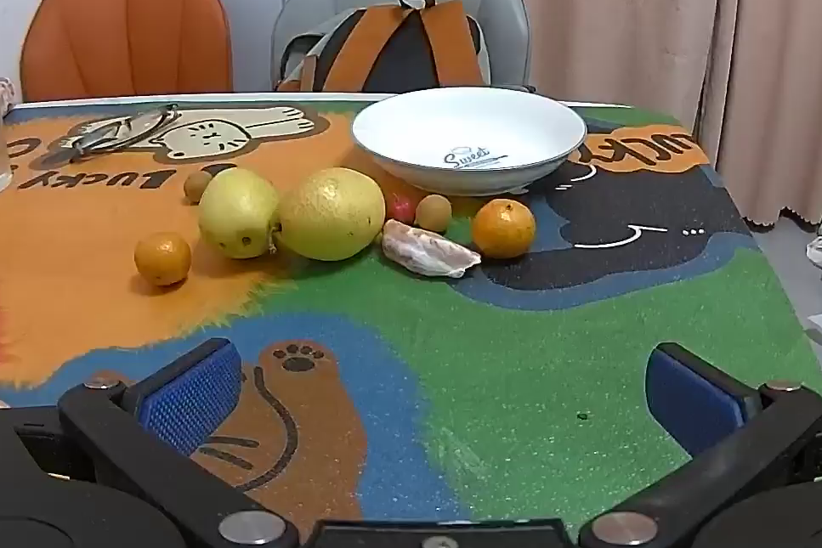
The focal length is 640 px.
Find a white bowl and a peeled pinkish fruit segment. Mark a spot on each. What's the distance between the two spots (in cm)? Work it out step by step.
White bowl: pixel (447, 140), depth: about 59.9 cm
Peeled pinkish fruit segment: pixel (428, 255), depth: about 40.6 cm
Difference in the image plane: about 9.0 cm
Depth difference = 59.9 - 40.6 = 19.3 cm
Distance = sqrt(difference in the image plane^2 + depth difference^2) = sqrt(9.0^2 + 19.3^2) = 21.3 cm
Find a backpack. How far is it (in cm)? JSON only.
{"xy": [381, 48], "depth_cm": 100.9}
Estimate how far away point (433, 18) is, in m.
1.019
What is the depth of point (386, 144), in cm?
57.3
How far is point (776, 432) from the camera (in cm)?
7.2
